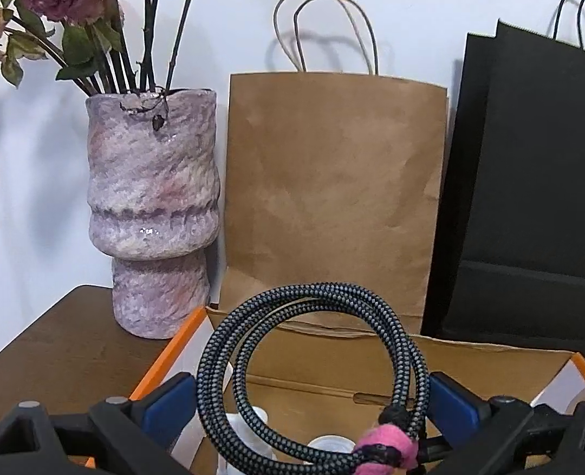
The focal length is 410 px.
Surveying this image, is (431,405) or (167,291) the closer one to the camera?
(431,405)

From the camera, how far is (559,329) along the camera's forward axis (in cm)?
31.3

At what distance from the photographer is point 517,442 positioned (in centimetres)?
7.0

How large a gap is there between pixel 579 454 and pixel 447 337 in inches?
11.53

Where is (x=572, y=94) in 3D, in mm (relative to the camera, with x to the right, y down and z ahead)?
(225, -124, 258)

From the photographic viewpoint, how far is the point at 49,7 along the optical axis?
215mm

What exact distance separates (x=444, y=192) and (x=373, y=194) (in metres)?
0.077

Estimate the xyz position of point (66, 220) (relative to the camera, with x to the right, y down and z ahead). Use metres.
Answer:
(-0.315, -0.031, 0.501)

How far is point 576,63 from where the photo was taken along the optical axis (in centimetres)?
25.0

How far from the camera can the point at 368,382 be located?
1.065ft

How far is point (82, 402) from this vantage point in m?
0.295

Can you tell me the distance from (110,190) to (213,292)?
0.578 ft

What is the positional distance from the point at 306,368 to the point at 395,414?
8.54 inches

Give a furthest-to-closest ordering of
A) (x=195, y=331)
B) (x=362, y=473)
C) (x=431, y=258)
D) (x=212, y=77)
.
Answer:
1. (x=212, y=77)
2. (x=431, y=258)
3. (x=195, y=331)
4. (x=362, y=473)

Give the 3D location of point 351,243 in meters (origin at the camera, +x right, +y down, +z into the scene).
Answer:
(0.053, 0.005, 0.366)

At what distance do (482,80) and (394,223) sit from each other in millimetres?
151

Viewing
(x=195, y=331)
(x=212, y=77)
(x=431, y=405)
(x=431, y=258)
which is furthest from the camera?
(x=212, y=77)

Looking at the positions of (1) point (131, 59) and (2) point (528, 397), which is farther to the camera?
(1) point (131, 59)

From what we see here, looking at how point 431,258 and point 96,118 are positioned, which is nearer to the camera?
point 96,118

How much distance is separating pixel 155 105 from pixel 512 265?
0.323 meters

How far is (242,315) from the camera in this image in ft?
0.531

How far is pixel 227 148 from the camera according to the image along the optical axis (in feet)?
1.293

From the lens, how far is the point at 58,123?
1.505 feet
